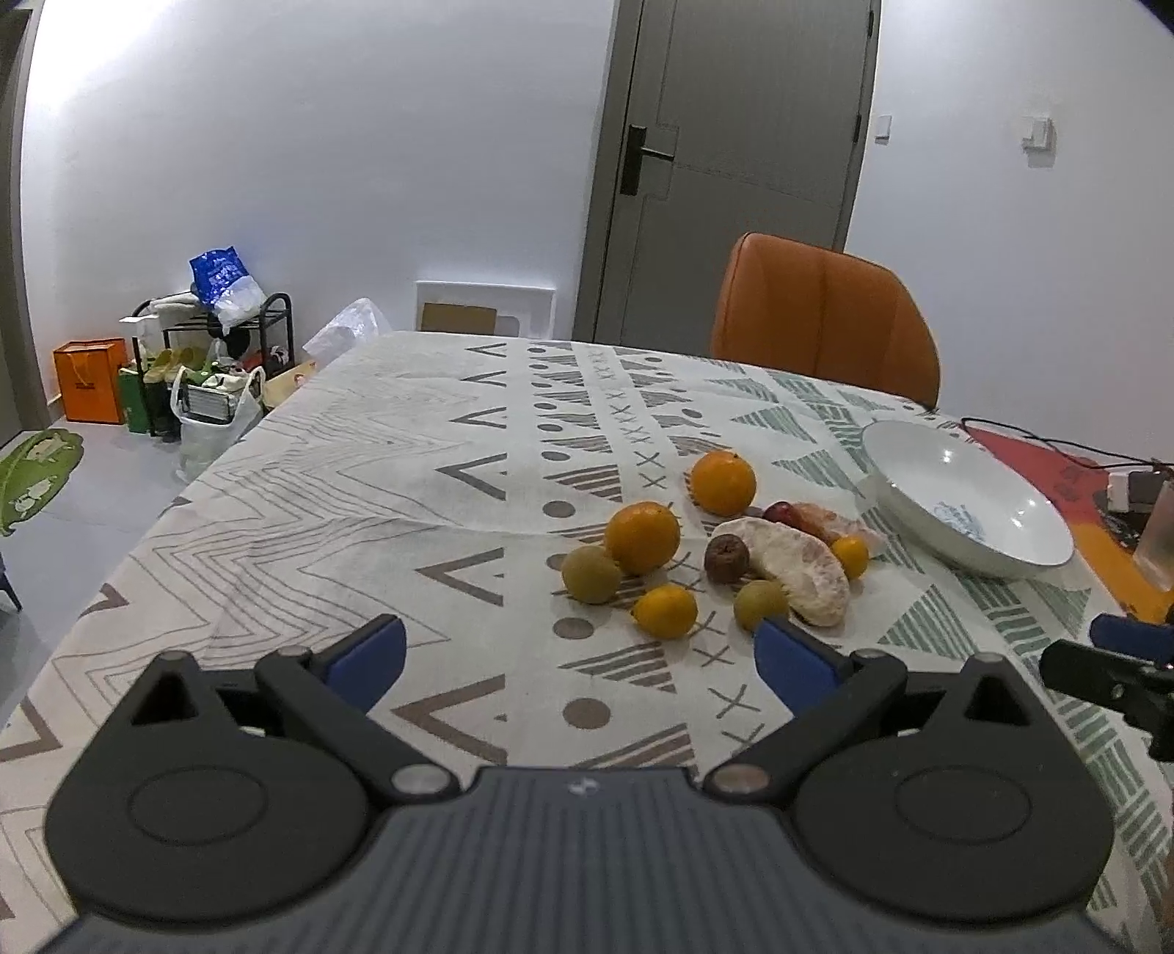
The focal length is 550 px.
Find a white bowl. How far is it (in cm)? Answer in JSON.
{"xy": [955, 494], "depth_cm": 39.9}
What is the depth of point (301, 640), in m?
0.20
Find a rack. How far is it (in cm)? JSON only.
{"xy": [279, 310], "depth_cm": 160.0}
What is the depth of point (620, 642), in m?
0.24
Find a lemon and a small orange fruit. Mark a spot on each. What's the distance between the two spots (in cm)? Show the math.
Lemon: at (666, 610), depth ~ 23.7 cm
Small orange fruit: at (723, 485), depth ~ 32.4 cm
Offset in the image plane ~ 7.4 cm
Depth offset = 32.4 - 23.7 = 8.7 cm
Total distance = sqrt(offset in the image plane**2 + depth offset**2) = sqrt(7.4**2 + 8.7**2) = 11.4 cm
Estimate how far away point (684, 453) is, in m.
0.38
